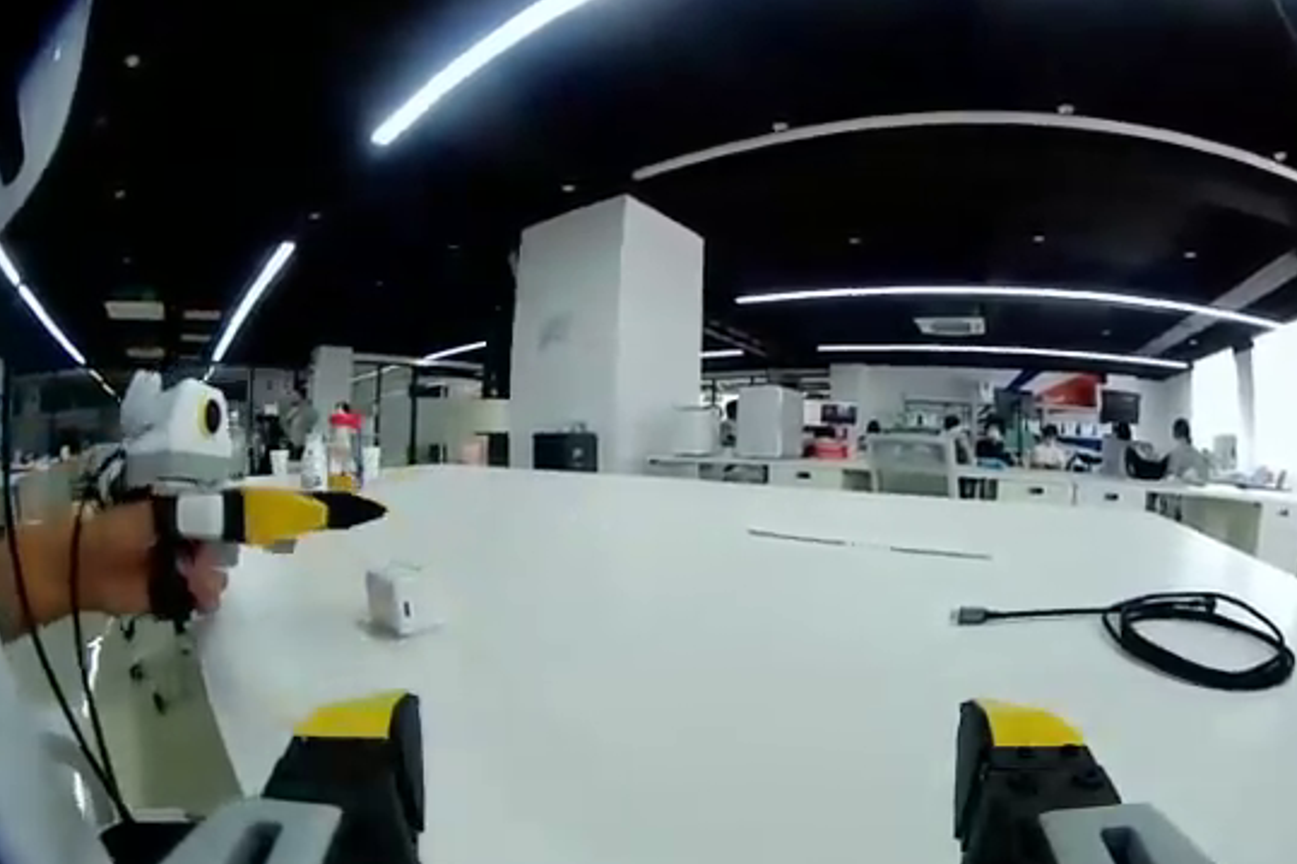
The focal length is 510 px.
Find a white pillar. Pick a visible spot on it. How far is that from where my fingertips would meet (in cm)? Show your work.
Where the fingertips would meet: pixel (730, 692), depth ≈ 12.8 cm
White pillar: pixel (607, 290), depth ≈ 319.7 cm
Forward = object depth - fingertip depth = 319.7 - 12.8 = 306.9 cm
Right of the fingertips ≈ -55.3 cm
Down from the fingertips ≈ -136.4 cm
Distance = √(forward² + right² + down²) = √(306.9² + (-55.3)² + (-136.4)²) = 340.4 cm
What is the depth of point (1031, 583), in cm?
37.7
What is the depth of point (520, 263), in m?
3.58
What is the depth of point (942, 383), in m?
5.18
